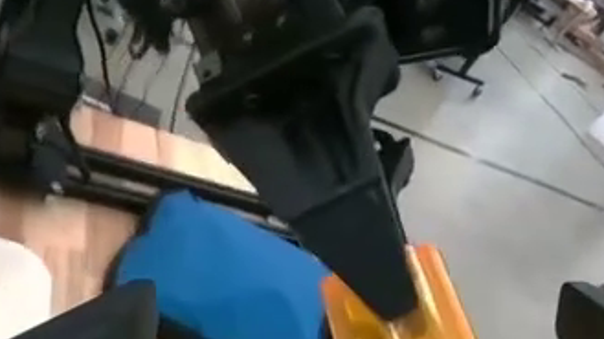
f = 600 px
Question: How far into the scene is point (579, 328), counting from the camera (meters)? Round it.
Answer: 0.10 meters

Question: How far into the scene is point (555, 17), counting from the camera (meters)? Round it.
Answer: 5.57 meters

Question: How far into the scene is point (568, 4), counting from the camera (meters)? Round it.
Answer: 5.47 meters

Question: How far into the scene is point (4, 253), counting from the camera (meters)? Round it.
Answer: 0.30 meters

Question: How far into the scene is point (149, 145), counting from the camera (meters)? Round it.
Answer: 0.80 meters

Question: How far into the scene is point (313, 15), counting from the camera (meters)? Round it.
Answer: 0.17 meters

